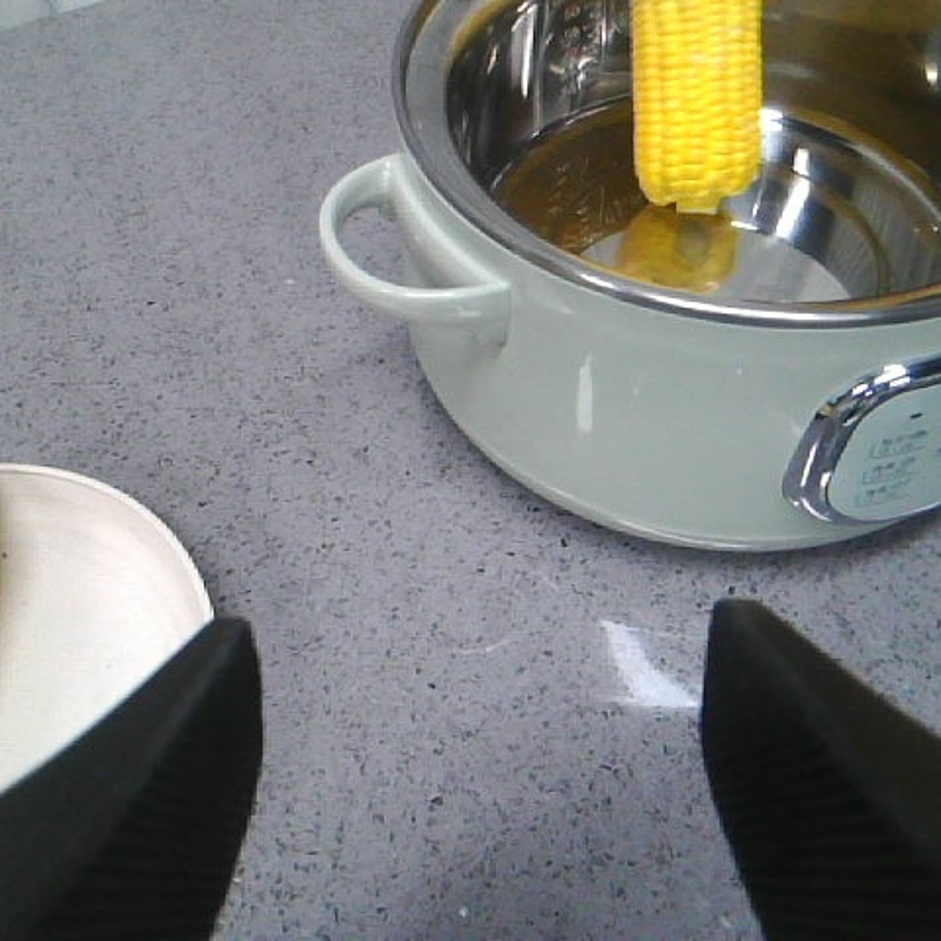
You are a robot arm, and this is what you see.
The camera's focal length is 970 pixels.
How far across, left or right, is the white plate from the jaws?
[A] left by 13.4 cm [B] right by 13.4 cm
A
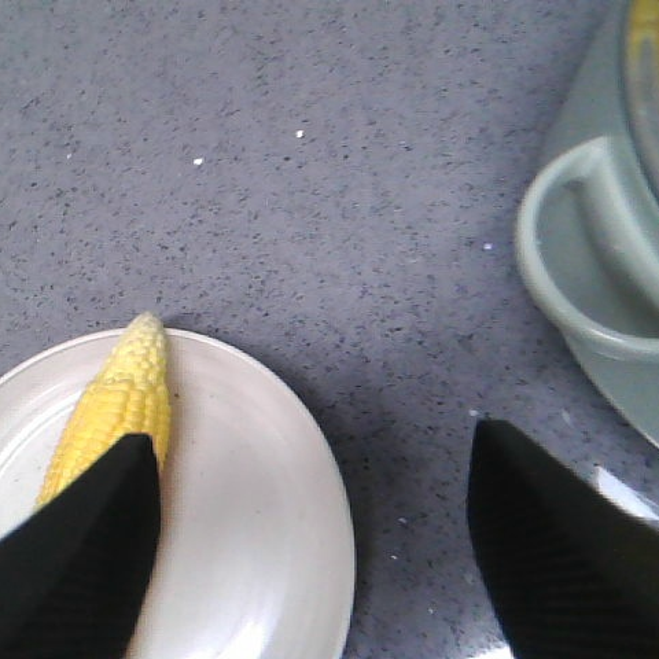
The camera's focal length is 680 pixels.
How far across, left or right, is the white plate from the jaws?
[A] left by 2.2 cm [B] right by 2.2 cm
A
